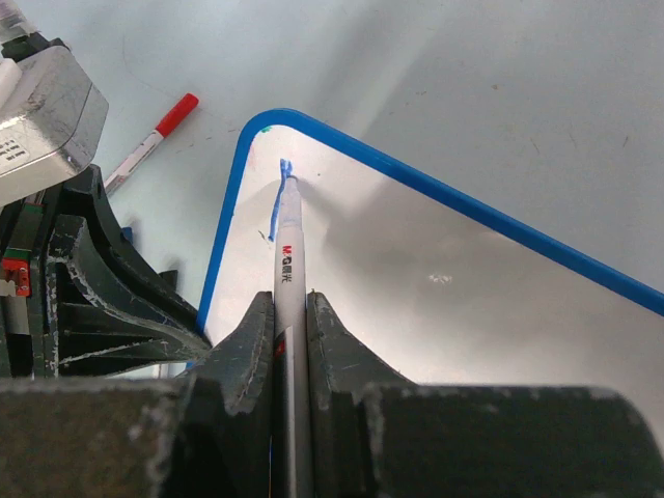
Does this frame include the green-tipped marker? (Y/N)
N
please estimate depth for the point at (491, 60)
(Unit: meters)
approximately 0.378 m
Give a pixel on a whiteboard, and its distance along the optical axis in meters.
(474, 301), 0.180 m
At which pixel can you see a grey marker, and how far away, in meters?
(289, 245), 0.143 m
